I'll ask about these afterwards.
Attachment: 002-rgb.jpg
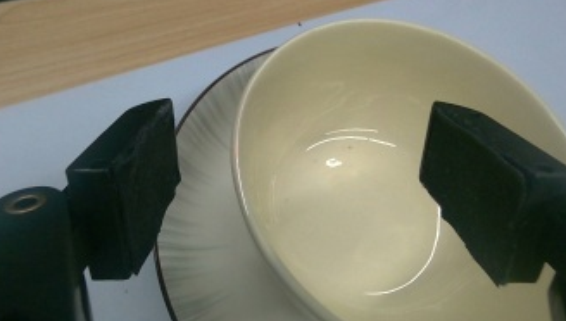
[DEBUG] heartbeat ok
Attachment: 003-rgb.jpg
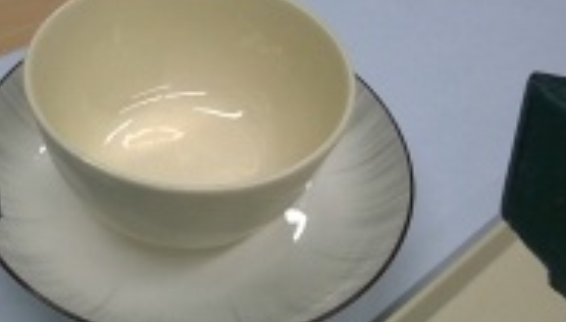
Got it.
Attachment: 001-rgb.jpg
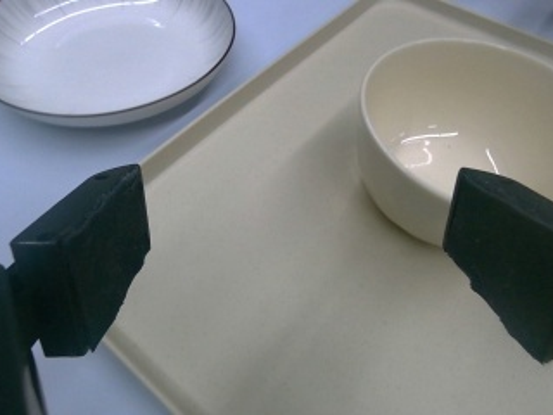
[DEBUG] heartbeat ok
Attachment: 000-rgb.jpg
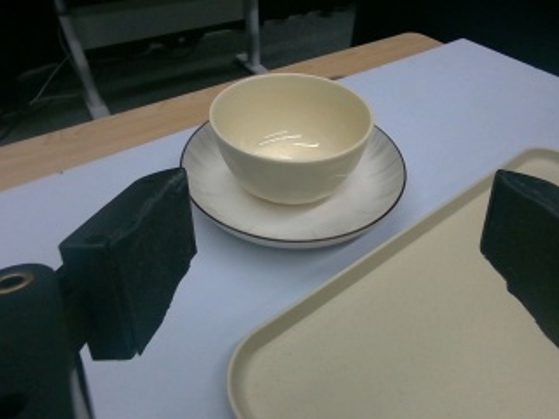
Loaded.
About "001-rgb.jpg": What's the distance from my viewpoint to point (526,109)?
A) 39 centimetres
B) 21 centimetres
B
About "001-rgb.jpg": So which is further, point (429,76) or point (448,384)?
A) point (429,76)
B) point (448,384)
A
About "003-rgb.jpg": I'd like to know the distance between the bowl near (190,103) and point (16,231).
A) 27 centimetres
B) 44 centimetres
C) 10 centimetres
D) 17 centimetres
C
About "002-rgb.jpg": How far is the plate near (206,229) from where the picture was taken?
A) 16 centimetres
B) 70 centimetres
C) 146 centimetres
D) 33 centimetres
A
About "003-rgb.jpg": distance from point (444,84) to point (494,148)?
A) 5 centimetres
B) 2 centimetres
A
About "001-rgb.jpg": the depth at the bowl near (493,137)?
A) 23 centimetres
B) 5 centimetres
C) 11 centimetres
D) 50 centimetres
A
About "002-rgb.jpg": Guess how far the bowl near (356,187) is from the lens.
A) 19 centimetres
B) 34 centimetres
A
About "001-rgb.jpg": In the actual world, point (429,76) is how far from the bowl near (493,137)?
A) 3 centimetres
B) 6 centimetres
B
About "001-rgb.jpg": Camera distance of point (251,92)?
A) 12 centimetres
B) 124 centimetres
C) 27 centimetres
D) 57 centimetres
C
